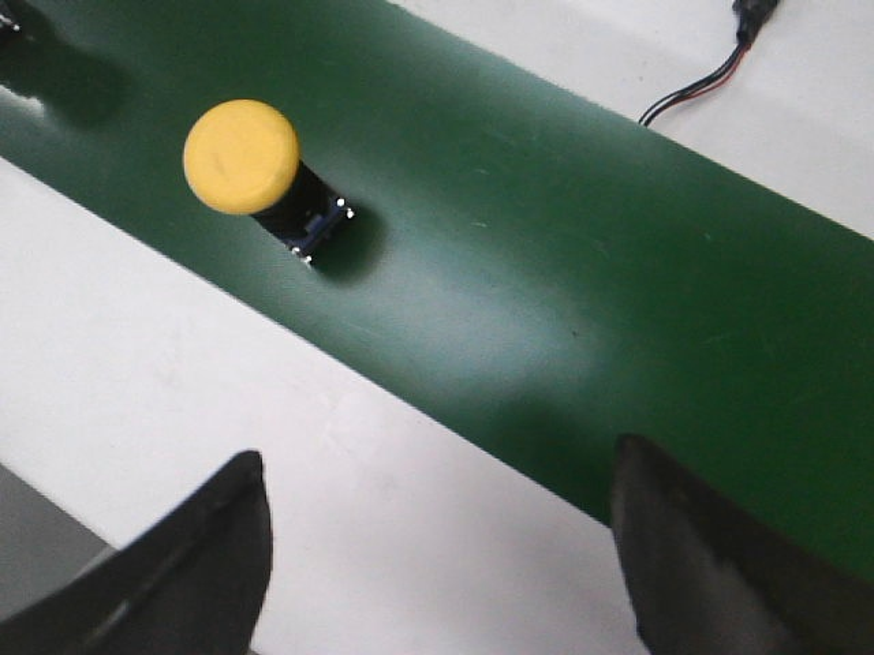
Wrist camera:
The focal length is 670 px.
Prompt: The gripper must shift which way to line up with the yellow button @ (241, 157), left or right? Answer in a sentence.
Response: With respect to the fingers, the yellow button @ (241, 157) is located on the left.

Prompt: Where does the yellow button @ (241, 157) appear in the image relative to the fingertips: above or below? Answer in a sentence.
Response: The yellow button @ (241, 157) appears above the fingertips in the image.

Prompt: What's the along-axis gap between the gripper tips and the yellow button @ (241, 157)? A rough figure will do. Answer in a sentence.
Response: Projected onto the approach axis, the distance from the fingertips to the yellow button @ (241, 157) comes to 0.09 m.

